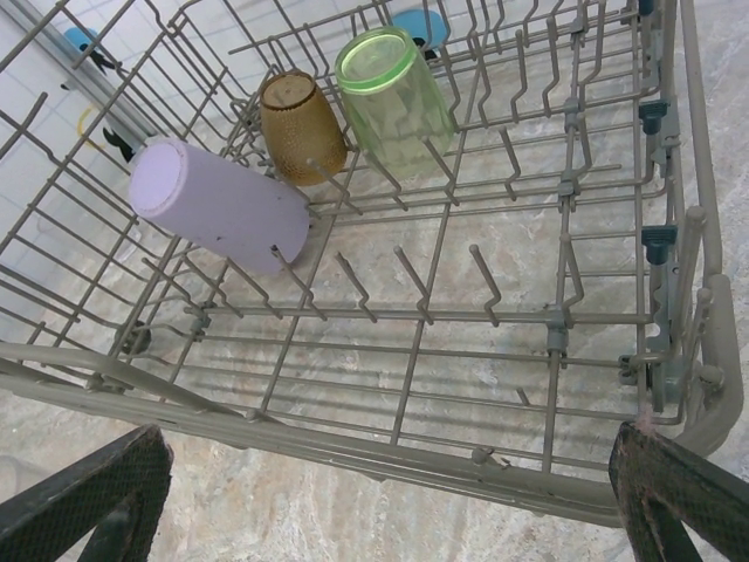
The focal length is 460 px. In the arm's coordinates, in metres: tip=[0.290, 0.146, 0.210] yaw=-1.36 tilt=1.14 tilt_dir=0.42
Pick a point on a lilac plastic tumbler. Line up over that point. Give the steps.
Lilac plastic tumbler: at (222, 205)
Going straight down, the gripper lands at: (544, 554)
Error right in the image ≈ -0.167 m
Error up in the image ≈ 0.216 m
Image right, in the arm's axes = (cos(yaw), sin(yaw)) = (cos(-1.36), sin(-1.36)) = (0.209, -0.978)
Image up, in the arm's axes = (-sin(yaw), cos(yaw)) = (0.978, 0.209)
Move = error right * image right + error up * image up = -0.167 * (0.209, -0.978) + 0.216 * (0.978, 0.209) = (0.176, 0.208) m
Goal = tip + move = (0.290, 0.146) + (0.176, 0.208) = (0.466, 0.354) m
Length of the move = sqrt(0.176^2 + 0.208^2) = 0.272 m
Already lined up (within 0.02 m)? 0.272 >= 0.02, so no
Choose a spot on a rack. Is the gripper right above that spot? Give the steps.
Rack: at (414, 351)
Going straight down, the gripper lands at: (544, 554)
Error right in the image ≈ -0.066 m
Error up in the image ≈ 0.132 m
Image right, in the arm's axes = (cos(yaw), sin(yaw)) = (cos(-1.36), sin(-1.36)) = (0.209, -0.978)
Image up, in the arm's axes = (-sin(yaw), cos(yaw)) = (0.978, 0.209)
Move = error right * image right + error up * image up = -0.066 * (0.209, -0.978) + 0.132 * (0.978, 0.209) = (0.115, 0.092) m
Goal = tip + move = (0.290, 0.146) + (0.115, 0.092) = (0.405, 0.238) m
Length of the move = sqrt(0.115^2 + 0.092^2) = 0.147 m
Lined up (within 0.02 m)? 0.147 >= 0.02, so no
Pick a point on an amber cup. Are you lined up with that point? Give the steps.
Amber cup: at (297, 117)
Going straight down, the gripper lands at: (544, 554)
Error right in the image ≈ -0.118 m
Error up in the image ≈ 0.305 m
Image right, in the arm's axes = (cos(yaw), sin(yaw)) = (cos(-1.36), sin(-1.36)) = (0.209, -0.978)
Image up, in the arm's axes = (-sin(yaw), cos(yaw)) = (0.978, 0.209)
Move = error right * image right + error up * image up = -0.118 * (0.209, -0.978) + 0.305 * (0.978, 0.209) = (0.274, 0.179) m
Goal = tip + move = (0.290, 0.146) + (0.274, 0.179) = (0.564, 0.325) m
Length of the move = sqrt(0.274^2 + 0.179^2) = 0.327 m
Lined up (within 0.02 m)? 0.327 >= 0.02, so no
